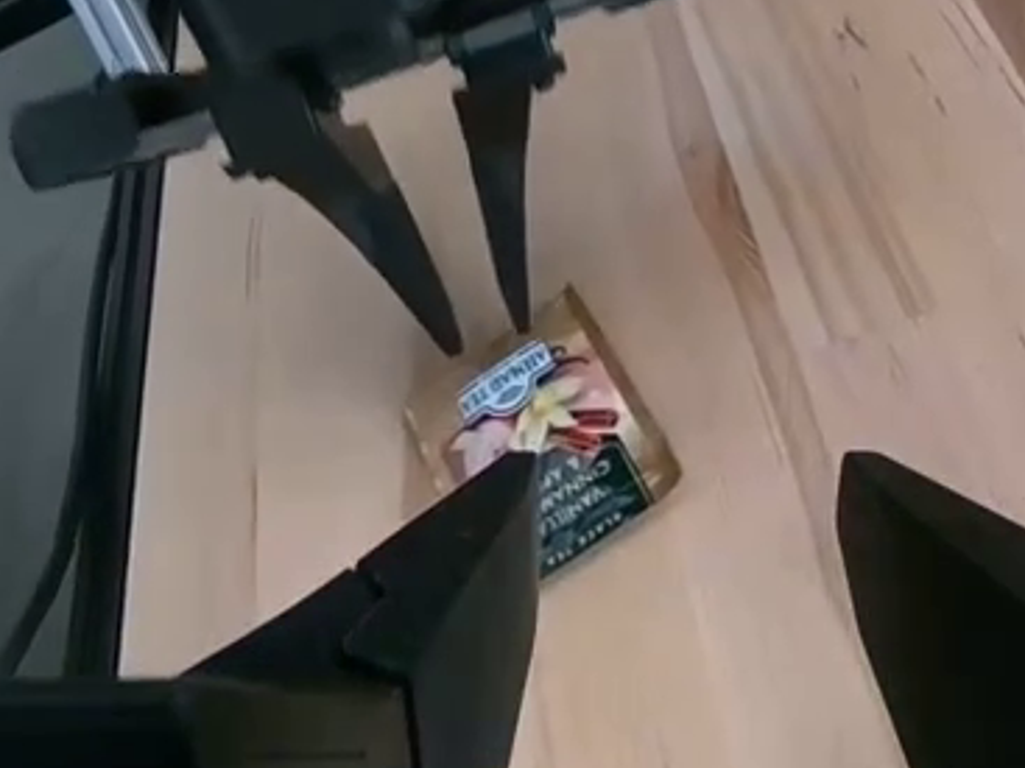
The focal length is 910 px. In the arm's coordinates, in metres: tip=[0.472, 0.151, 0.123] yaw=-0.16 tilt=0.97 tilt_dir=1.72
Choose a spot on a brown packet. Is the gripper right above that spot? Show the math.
Brown packet: pixel (537, 395)
Where the gripper would land: (886, 664)
Gap right in the image: about -0.086 m
Gap up in the image: about 0.078 m
Image right, in the arm's axes = (cos(yaw), sin(yaw)) = (cos(-0.16), sin(-0.16)) = (0.987, -0.159)
Image up, in the arm's axes = (-sin(yaw), cos(yaw)) = (0.159, 0.987)
Move = gap right * image right + gap up * image up = -0.086 * (0.987, -0.159) + 0.078 * (0.159, 0.987) = (-0.072, 0.091) m
New position = tip + move = (0.472, 0.151) + (-0.072, 0.091) = (0.400, 0.242) m
Length of the move = sqrt((-0.072)^2 + 0.091^2) = 0.116 m
Lined up (within 0.02 m)? 0.116 >= 0.02, so no
